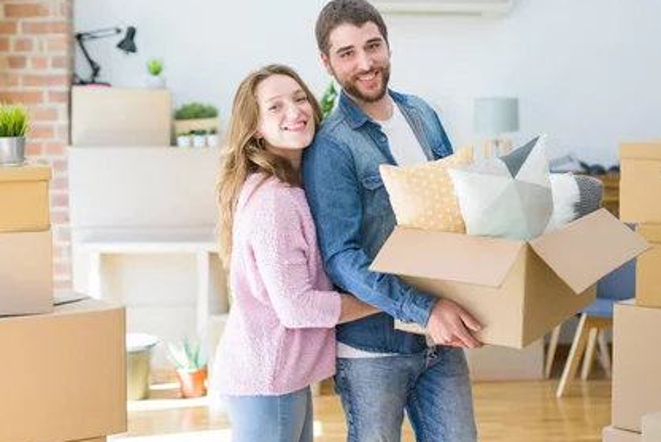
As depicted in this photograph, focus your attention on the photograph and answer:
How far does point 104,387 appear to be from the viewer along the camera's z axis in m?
2.96

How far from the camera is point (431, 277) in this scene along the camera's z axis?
214 centimetres

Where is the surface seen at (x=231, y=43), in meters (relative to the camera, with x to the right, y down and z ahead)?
(-0.52, -0.92, 6.05)

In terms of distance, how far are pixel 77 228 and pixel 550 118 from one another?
2.53m

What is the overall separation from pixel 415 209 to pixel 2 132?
47.3 inches

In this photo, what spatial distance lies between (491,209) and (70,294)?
1.46 metres

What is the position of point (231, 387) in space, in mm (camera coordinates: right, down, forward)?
(-199, 332, 2322)

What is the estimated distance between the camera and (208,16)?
19.8ft

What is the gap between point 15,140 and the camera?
9.40ft

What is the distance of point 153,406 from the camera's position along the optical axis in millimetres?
5179

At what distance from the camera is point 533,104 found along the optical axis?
613 cm

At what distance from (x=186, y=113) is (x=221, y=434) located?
187cm

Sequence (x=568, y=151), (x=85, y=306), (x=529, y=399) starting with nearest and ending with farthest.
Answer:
(x=85, y=306) → (x=529, y=399) → (x=568, y=151)

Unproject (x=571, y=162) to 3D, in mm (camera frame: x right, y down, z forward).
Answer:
(1233, -297, 5900)

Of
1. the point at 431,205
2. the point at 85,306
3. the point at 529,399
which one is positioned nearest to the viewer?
the point at 431,205

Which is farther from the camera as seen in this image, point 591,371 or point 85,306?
point 591,371

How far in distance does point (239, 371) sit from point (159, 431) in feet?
8.36

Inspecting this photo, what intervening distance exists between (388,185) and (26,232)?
3.44ft

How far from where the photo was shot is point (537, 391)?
5.36m

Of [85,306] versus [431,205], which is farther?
[85,306]

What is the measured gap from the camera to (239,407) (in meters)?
2.33

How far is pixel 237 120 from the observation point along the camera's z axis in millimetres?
2387

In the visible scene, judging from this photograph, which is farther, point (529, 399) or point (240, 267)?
point (529, 399)
